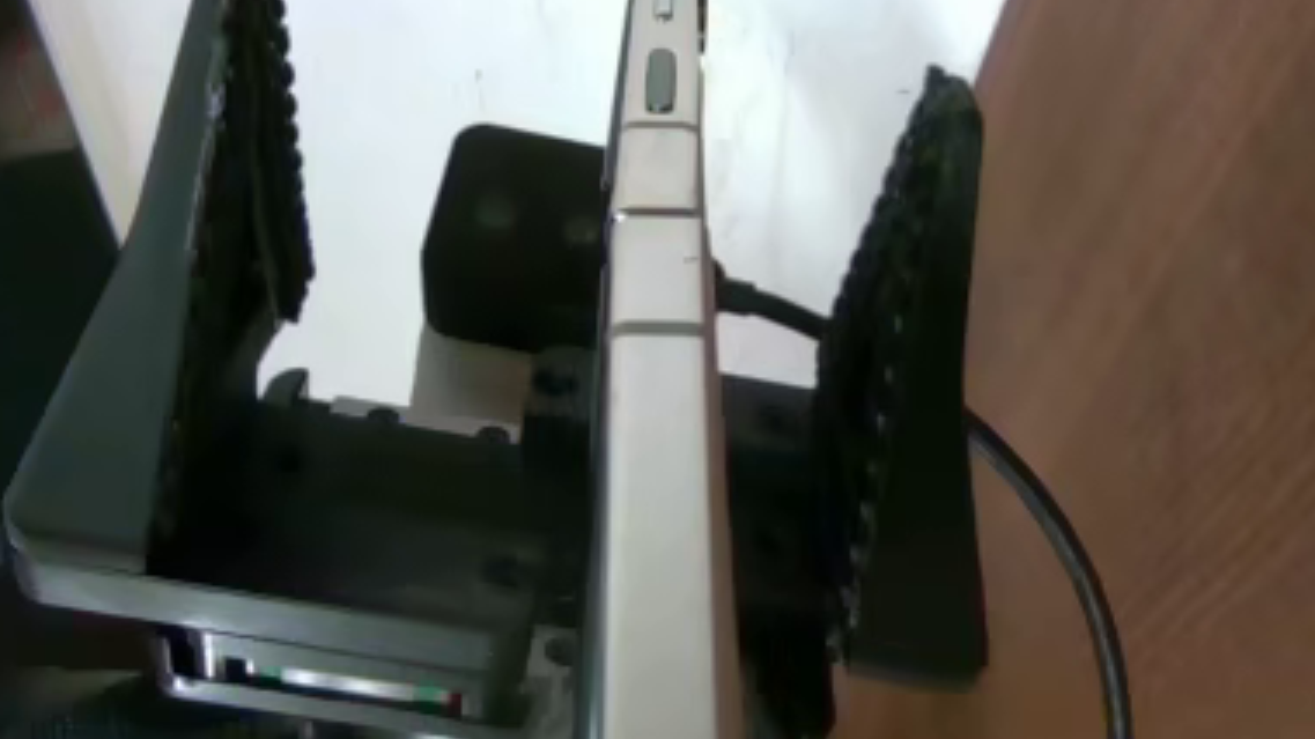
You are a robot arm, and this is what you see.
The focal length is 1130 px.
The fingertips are 0.255 m off the table.
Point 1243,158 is 0.000 m above the table.
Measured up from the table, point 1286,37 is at 0.000 m.
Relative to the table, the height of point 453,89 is 0.238 m.
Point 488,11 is 0.223 m above the table.
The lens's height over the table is 0.273 m.
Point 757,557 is 0.219 m above the table.
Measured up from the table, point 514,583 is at 0.260 m.
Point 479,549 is 0.264 m above the table.
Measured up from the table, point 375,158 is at 0.271 m.
